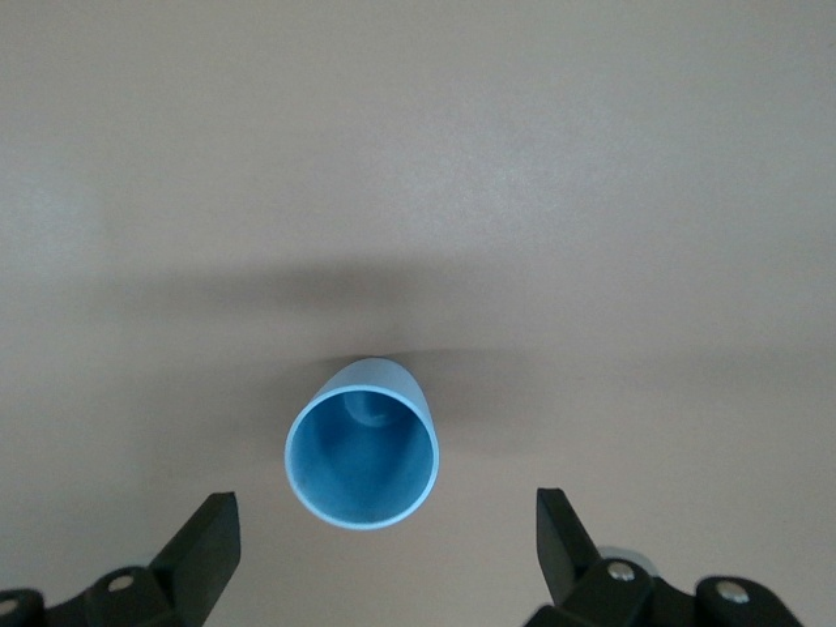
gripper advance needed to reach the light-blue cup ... 174 mm.
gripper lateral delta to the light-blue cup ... 28 mm to the left.
